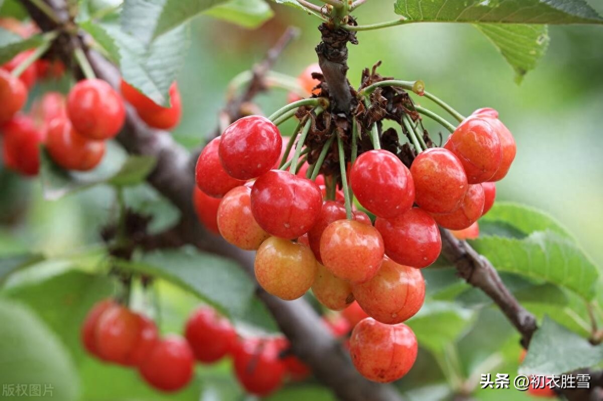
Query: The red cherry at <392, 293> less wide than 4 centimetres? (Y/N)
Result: Y
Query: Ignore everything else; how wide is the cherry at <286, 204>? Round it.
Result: 2 centimetres
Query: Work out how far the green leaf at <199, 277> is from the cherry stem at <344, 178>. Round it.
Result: 16 centimetres
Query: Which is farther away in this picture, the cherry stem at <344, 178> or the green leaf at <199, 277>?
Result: the green leaf
